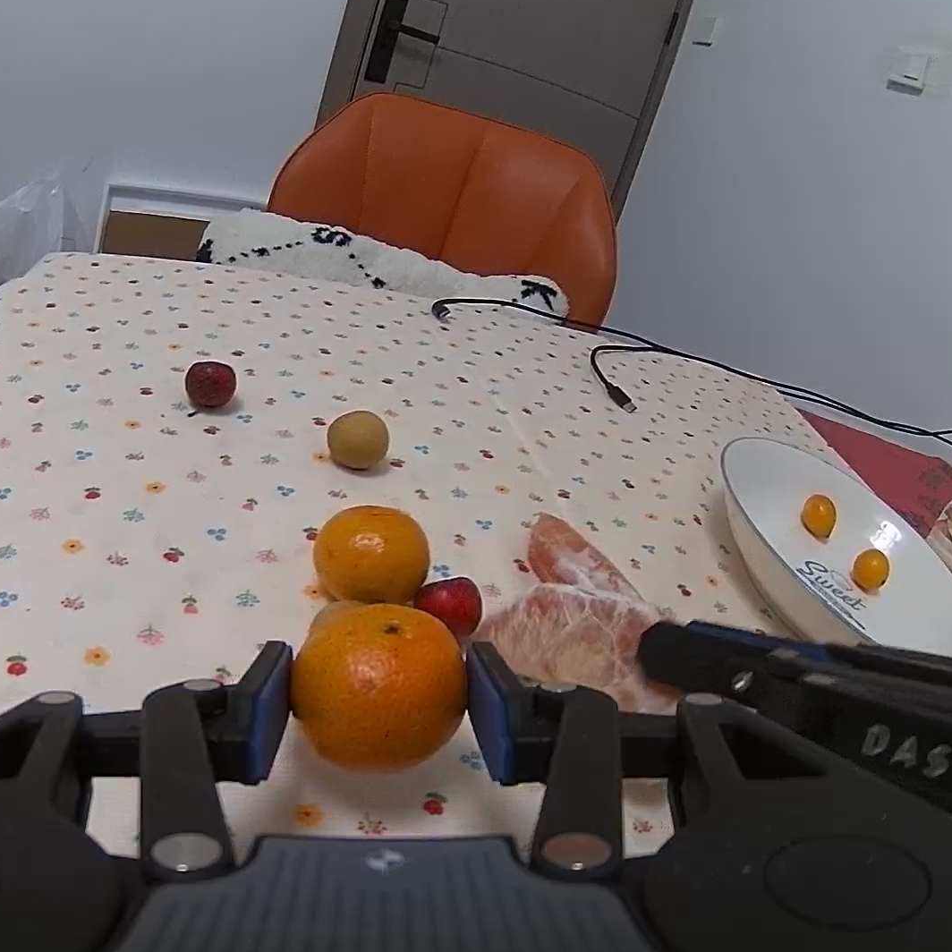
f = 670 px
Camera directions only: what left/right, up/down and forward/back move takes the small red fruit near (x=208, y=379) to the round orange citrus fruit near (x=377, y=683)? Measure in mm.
right 81 millimetres, then down 94 millimetres, then back 165 millimetres
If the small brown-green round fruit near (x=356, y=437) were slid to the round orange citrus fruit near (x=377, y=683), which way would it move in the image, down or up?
down
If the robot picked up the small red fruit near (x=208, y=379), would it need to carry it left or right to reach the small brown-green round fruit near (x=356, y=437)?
right
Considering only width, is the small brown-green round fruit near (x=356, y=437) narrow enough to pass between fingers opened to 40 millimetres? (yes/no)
yes
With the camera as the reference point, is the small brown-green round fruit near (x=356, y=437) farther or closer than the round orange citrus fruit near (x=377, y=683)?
farther
